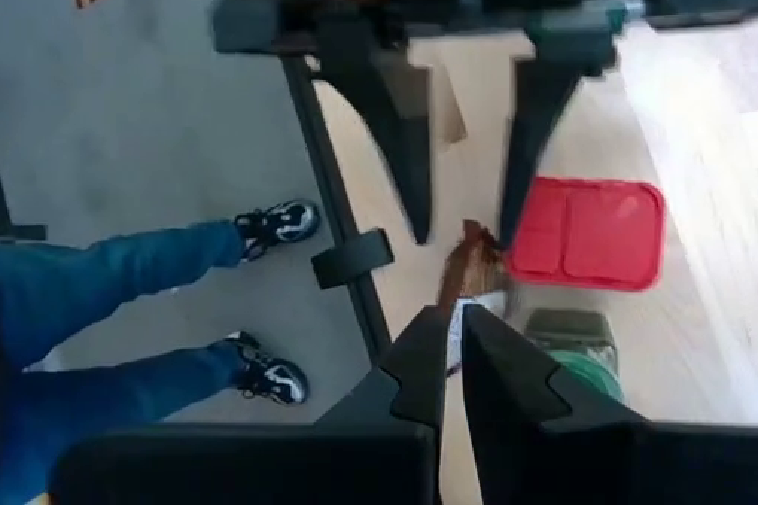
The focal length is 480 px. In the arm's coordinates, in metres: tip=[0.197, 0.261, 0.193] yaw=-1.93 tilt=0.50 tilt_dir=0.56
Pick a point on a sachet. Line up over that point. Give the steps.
Sachet: at (469, 261)
Where the gripper would land: (531, 266)
Gap right in the picture: about -0.022 m
Gap up in the picture: about 0.004 m
Picture right, in the arm's axes = (cos(yaw), sin(yaw)) = (cos(-1.93), sin(-1.93)) = (-0.352, -0.936)
Picture up, in the arm's axes = (-sin(yaw), cos(yaw)) = (0.936, -0.352)
Move = gap right * picture right + gap up * picture up = -0.022 * (-0.352, -0.936) + 0.004 * (0.936, -0.352) = (0.011, 0.019) m
Target = tip + move = (0.197, 0.261) + (0.011, 0.019) = (0.208, 0.280) m
Distance to move = sqrt(0.011^2 + 0.019^2) = 0.022 m
Lined up before moving (within 0.02 m)? 0.022 >= 0.02, so no
